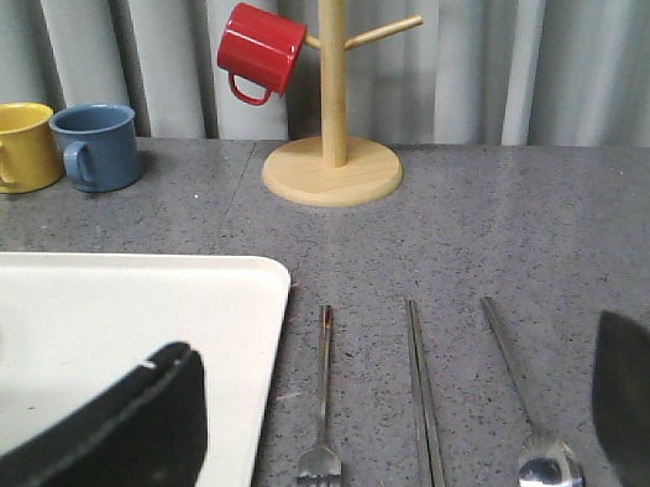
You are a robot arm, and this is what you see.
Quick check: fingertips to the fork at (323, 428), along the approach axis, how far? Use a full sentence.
In the gripper's forward direction, the gap from the tips to the fork at (323, 428) measures 20.2 centimetres.
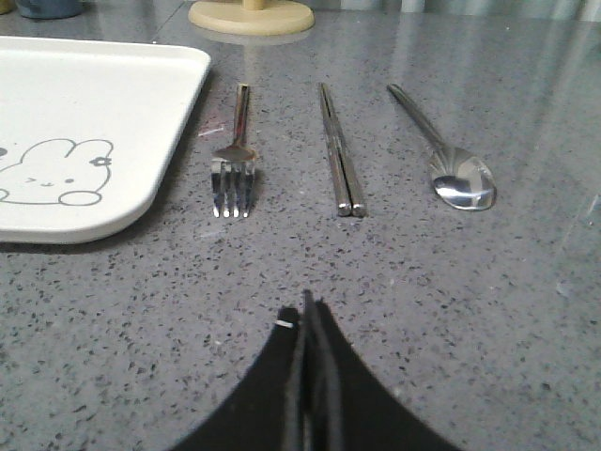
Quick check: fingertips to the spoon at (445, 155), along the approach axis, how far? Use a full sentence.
In the gripper's forward direction, the gap from the tips to the spoon at (445, 155) measures 19.1 centimetres.
